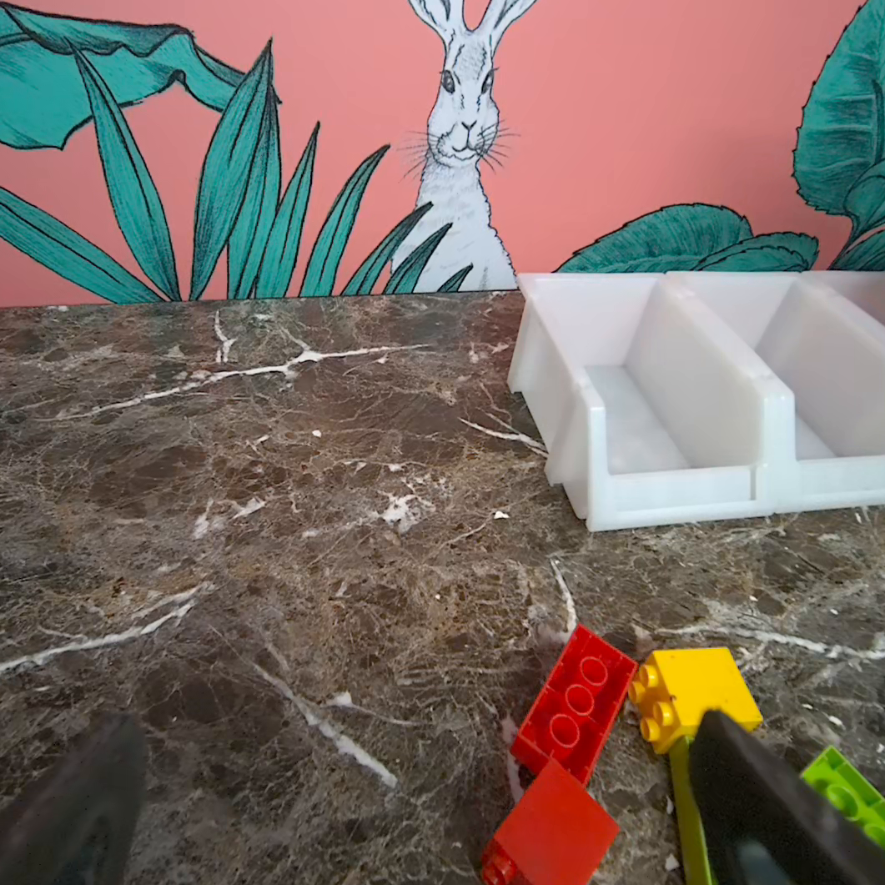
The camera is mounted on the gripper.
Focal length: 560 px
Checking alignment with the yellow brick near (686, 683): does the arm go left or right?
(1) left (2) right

(2)

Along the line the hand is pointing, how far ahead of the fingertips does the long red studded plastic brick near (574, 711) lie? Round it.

4 inches

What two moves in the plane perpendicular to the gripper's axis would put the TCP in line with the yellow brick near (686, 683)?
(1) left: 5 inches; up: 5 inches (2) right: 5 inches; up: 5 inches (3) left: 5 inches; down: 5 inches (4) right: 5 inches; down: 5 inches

(4)

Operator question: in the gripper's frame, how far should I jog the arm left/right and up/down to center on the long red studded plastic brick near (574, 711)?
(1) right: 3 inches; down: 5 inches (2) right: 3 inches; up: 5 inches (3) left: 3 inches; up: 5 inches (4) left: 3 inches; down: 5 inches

(1)

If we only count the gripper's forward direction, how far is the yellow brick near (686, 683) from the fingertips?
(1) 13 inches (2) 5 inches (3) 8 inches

(2)

